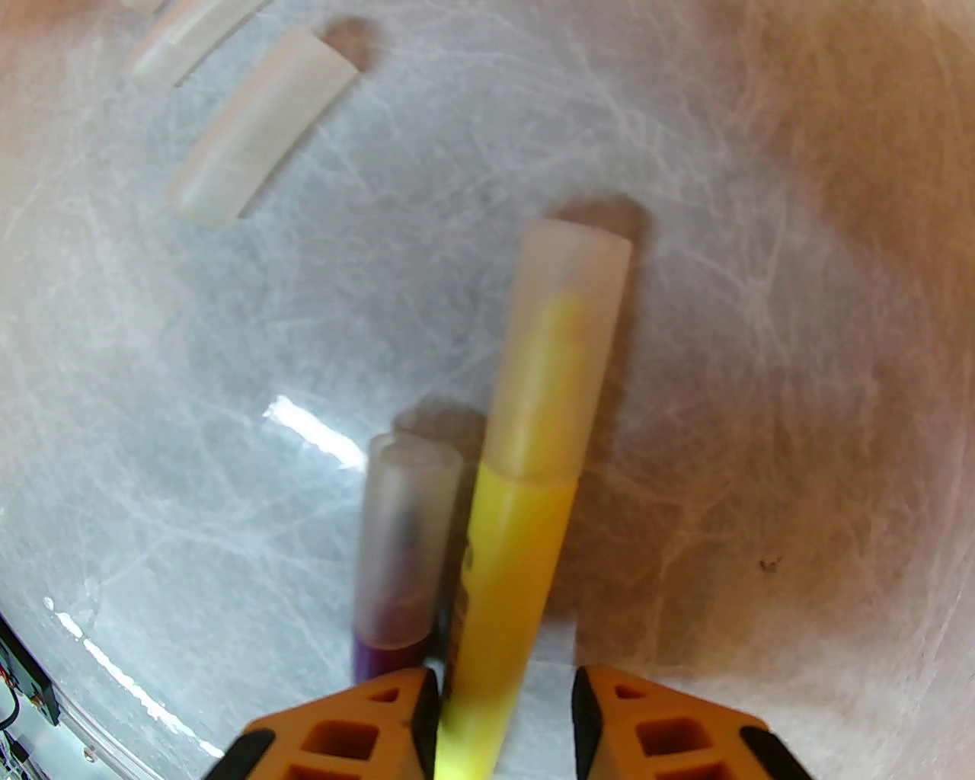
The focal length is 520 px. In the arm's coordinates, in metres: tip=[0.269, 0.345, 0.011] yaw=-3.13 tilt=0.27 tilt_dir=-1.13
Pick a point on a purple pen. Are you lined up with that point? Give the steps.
Purple pen: pixel (389, 654)
Spot straight below the gripper: (505, 675)
Offset right in the picture ≈ -0.022 m
Offset up in the picture ≈ 0.004 m
Picture right, in the arm's axes = (cos(yaw), sin(yaw)) = (cos(-3.13), sin(-3.13)) = (-1.000, -0.012)
Picture up, in the arm's axes = (-sin(yaw), cos(yaw)) = (0.012, -1.000)
Move = offset right · picture right + offset up · picture up = -0.022 · (-1.000, -0.012) + 0.004 · (0.012, -1.000) = (0.022, -0.004) m
Target = tip + move = (0.269, 0.345) + (0.022, -0.004) = (0.291, 0.341) m
Distance to move = √(0.022² + (-0.004)²) = 0.022 m
Lined up (within 0.02 m)? 0.022 ≥ 0.02, so no
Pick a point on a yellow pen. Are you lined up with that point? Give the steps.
Yellow pen: pixel (511, 595)
Spot straight below the gripper: (505, 675)
Offset right in the picture ≈ 0.002 m
Offset up in the picture ≈ 0.024 m
Picture right, in the arm's axes = (cos(yaw), sin(yaw)) = (cos(-3.13), sin(-3.13)) = (-1.000, -0.012)
Picture up, in the arm's axes = (-sin(yaw), cos(yaw)) = (0.012, -1.000)
Move = offset right · picture right + offset up · picture up = 0.002 · (-1.000, -0.012) + 0.024 · (0.012, -1.000) = (-0.002, -0.024) m
Target = tip + move = (0.269, 0.345) + (-0.002, -0.024) = (0.267, 0.321) m
Distance to move = √((-0.002)² + (-0.024)²) = 0.024 m
Lined up (within 0.02 m)? 0.024 ≥ 0.02, so no
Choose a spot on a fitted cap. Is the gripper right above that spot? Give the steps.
Fitted cap: pixel (556, 351)
Spot straight below the gripper: (505, 675)
Offset right in the picture ≈ 0.008 m
Offset up in the picture ≈ 0.061 m
Picture right, in the arm's axes = (cos(yaw), sin(yaw)) = (cos(-3.13), sin(-3.13)) = (-1.000, -0.012)
Picture up, in the arm's axes = (-sin(yaw), cos(yaw)) = (0.012, -1.000)
Move = offset right · picture right + offset up · picture up = 0.008 · (-1.000, -0.012) + 0.061 · (0.012, -1.000) = (-0.007, -0.061) m
Target = tip + move = (0.269, 0.345) + (-0.007, -0.061) = (0.262, 0.284) m
Distance to move = √((-0.007)² + (-0.061)²) = 0.061 m
Lined up (within 0.02 m)? 0.061 ≥ 0.02, so no
